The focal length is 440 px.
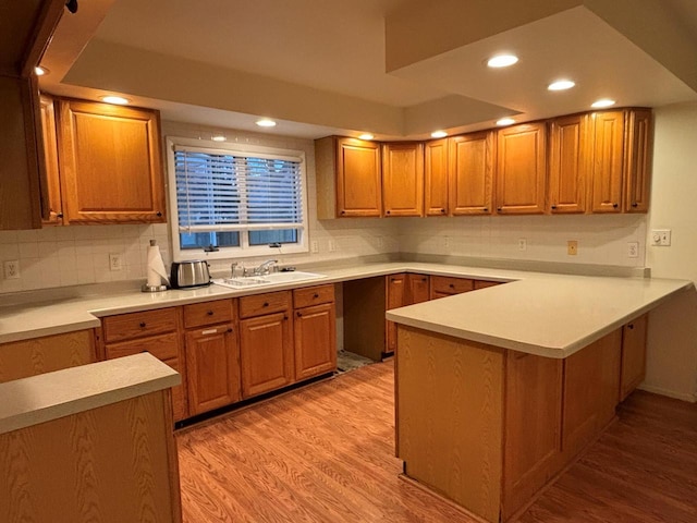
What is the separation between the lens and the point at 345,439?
2.70 m

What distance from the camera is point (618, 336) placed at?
2766mm

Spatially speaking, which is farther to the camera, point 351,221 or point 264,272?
point 351,221

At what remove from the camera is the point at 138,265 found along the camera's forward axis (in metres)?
3.13

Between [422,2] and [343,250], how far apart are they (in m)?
2.71

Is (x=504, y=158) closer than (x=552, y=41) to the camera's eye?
No

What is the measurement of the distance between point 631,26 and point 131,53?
249cm

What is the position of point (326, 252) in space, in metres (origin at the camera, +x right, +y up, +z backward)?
(-0.22, 0.09, -4.29)

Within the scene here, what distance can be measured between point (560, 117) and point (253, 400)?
124 inches

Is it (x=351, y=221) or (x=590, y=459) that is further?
(x=351, y=221)

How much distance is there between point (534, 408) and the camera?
2014mm

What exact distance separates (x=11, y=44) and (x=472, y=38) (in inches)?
60.9

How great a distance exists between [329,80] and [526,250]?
2.23 m

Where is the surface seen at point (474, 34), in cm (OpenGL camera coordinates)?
(51, 91, -175)

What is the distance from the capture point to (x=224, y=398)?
9.91 ft

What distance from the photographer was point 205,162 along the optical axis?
345cm

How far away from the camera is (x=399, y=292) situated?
4121 millimetres

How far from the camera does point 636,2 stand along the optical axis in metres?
1.80

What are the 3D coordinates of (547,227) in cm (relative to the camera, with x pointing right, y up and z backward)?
(170, 29, -373)

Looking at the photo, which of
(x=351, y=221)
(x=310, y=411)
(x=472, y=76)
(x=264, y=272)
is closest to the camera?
(x=472, y=76)

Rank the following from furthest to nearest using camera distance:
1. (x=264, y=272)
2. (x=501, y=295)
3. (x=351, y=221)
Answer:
(x=351, y=221) → (x=264, y=272) → (x=501, y=295)

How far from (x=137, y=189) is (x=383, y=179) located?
7.46 feet

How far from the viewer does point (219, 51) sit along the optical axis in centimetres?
254
